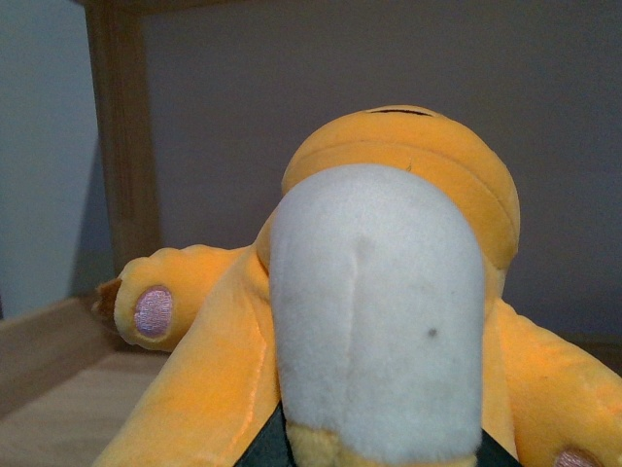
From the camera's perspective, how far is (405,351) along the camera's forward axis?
65 millimetres

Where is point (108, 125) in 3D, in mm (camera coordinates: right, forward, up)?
(-227, 429, 125)

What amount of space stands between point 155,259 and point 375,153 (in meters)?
0.098

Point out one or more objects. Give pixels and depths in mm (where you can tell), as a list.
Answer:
- plush toy (378, 291): 68 mm
- wooden shelf board (68, 410)

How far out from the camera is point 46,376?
36.9cm

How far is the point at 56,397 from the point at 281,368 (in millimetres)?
389

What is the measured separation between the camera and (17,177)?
56.5 cm

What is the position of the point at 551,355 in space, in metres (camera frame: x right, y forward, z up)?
(0.080, 0.128, -0.039)

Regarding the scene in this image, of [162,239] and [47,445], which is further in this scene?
[162,239]

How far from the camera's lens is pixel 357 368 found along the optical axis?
65 mm

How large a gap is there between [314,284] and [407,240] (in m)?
0.019

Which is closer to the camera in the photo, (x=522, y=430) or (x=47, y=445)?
(x=522, y=430)

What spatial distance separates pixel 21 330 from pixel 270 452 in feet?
1.290

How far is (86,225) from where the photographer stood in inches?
21.93

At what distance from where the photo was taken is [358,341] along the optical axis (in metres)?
0.066

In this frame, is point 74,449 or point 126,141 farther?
point 126,141

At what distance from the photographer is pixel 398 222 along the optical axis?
0.073m

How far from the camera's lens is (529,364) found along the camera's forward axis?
128 millimetres
